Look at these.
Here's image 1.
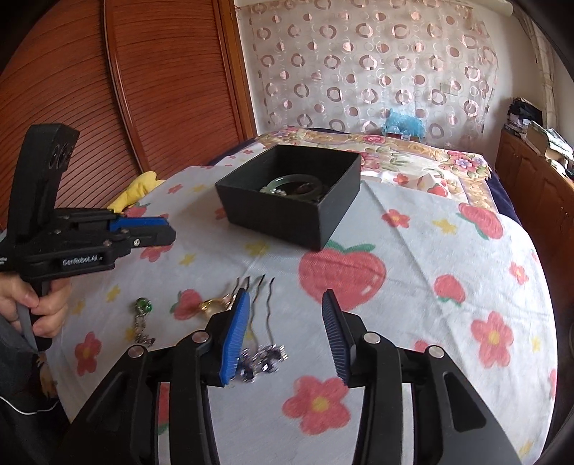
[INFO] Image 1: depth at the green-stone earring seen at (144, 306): 7 inches.
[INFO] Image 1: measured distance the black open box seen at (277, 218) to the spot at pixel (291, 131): 52 inches.
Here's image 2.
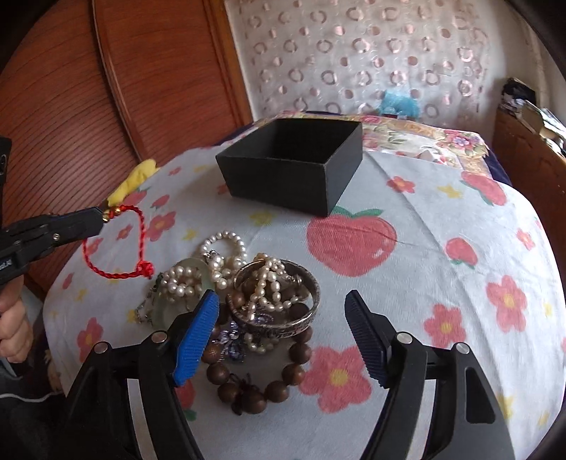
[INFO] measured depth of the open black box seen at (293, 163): 7 inches.
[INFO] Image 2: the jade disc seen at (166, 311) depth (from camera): 6 inches.
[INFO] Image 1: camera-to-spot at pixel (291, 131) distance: 52 inches.
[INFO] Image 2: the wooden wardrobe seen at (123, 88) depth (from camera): 21 inches.
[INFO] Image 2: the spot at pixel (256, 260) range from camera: 6 inches.
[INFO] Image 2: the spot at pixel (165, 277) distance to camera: 6 inches.
